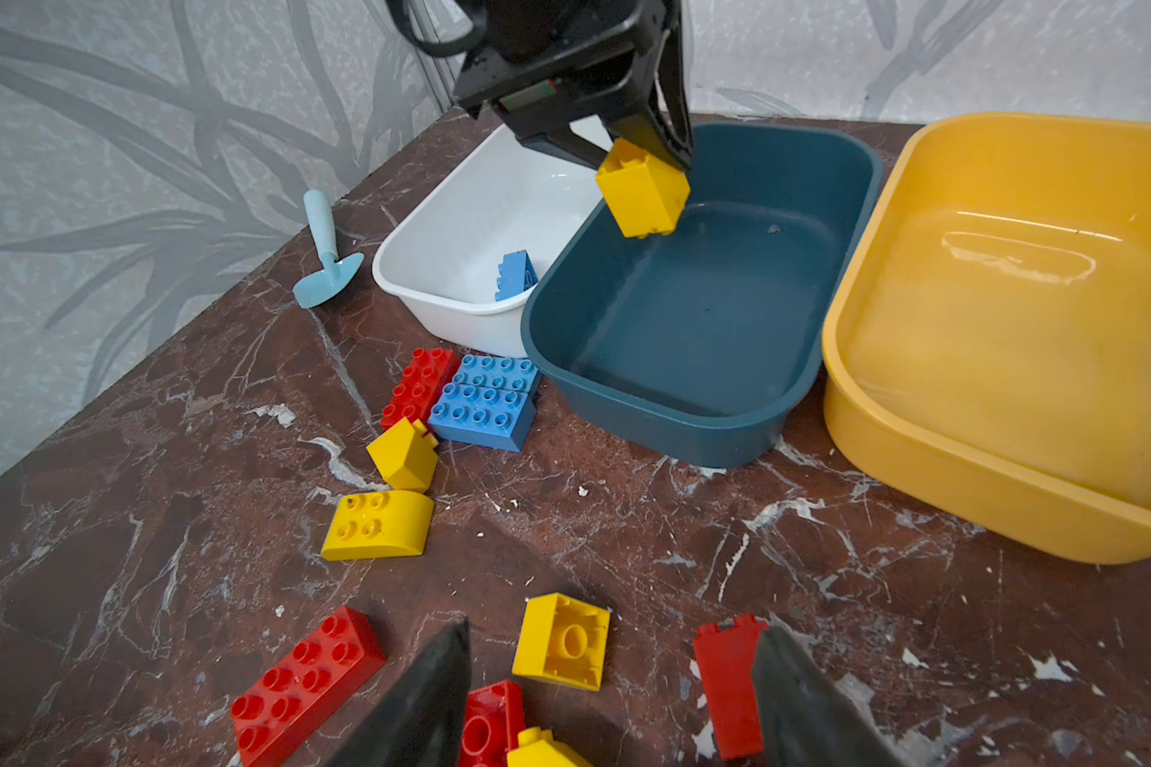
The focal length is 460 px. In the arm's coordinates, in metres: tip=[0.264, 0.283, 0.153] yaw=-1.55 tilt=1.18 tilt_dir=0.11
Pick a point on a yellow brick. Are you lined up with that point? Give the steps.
Yellow brick: pixel (565, 626)
Where the gripper would land if lowered straight down: (674, 727)
Gap right in the image ≈ -0.044 m
Gap up in the image ≈ 0.036 m
Image right, in the arm's axes = (cos(yaw), sin(yaw)) = (cos(-1.55), sin(-1.55)) = (0.021, -1.000)
Image up, in the arm's axes = (-sin(yaw), cos(yaw)) = (1.000, 0.021)
Move = gap right × image right + gap up × image up = -0.044 × (0.021, -1.000) + 0.036 × (1.000, 0.021) = (0.035, 0.045) m
New position = tip + move = (0.264, 0.283) + (0.035, 0.045) = (0.299, 0.328) m
Length of the move = √(0.035² + 0.045²) = 0.057 m
Lined up (within 0.02 m)? 0.057 ≥ 0.02, so no
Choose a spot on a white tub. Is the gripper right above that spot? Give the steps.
White tub: pixel (515, 201)
Where the gripper would land if lowered straight down: (674, 727)
Gap right in the image ≈ -0.113 m
Gap up in the image ≈ 0.406 m
Image right, in the arm's axes = (cos(yaw), sin(yaw)) = (cos(-1.55), sin(-1.55)) = (0.021, -1.000)
Image up, in the arm's axes = (-sin(yaw), cos(yaw)) = (1.000, 0.021)
Move = gap right × image right + gap up × image up = -0.113 × (0.021, -1.000) + 0.406 × (1.000, 0.021) = (0.404, 0.122) m
New position = tip + move = (0.264, 0.283) + (0.404, 0.122) = (0.668, 0.405) m
Length of the move = √(0.404² + 0.122²) = 0.422 m
Lined up (within 0.02 m)? 0.422 ≥ 0.02, so no
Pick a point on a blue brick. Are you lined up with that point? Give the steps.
Blue brick: pixel (487, 418)
Where the gripper would land if lowered straight down: (674, 727)
Gap right in the image ≈ -0.101 m
Gap up in the image ≈ 0.154 m
Image right, in the arm's axes = (cos(yaw), sin(yaw)) = (cos(-1.55), sin(-1.55)) = (0.021, -1.000)
Image up, in the arm's axes = (-sin(yaw), cos(yaw)) = (1.000, 0.021)
Move = gap right × image right + gap up × image up = -0.101 × (0.021, -1.000) + 0.154 × (1.000, 0.021) = (0.152, 0.104) m
New position = tip + move = (0.264, 0.283) + (0.152, 0.104) = (0.416, 0.387) m
Length of the move = √(0.152² + 0.104²) = 0.184 m
Lined up (within 0.02 m)? 0.184 ≥ 0.02, so no
